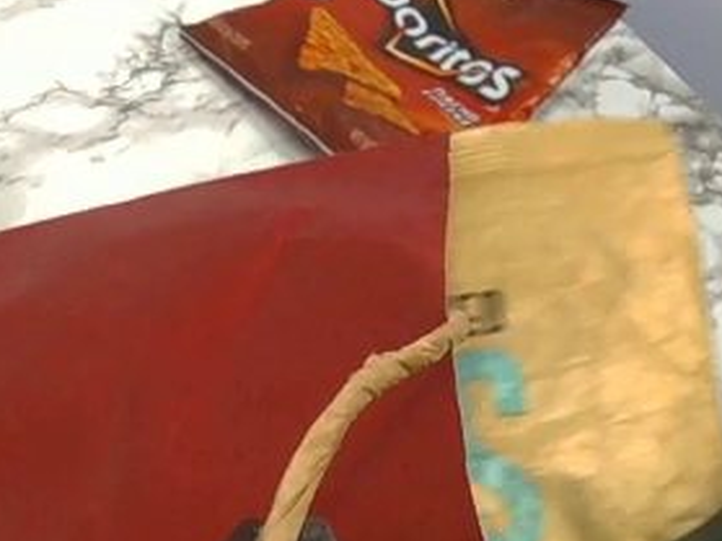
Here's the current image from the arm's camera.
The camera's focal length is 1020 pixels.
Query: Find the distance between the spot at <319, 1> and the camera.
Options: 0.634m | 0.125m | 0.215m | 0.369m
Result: 0.634m
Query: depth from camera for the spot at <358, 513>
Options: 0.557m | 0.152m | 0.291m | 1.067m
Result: 0.152m
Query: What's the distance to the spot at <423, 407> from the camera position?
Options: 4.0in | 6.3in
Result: 6.3in
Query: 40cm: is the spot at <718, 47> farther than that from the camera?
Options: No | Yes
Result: Yes
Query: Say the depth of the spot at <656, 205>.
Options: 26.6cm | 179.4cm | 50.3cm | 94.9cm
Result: 26.6cm
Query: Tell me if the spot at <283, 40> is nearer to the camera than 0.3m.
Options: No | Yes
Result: No
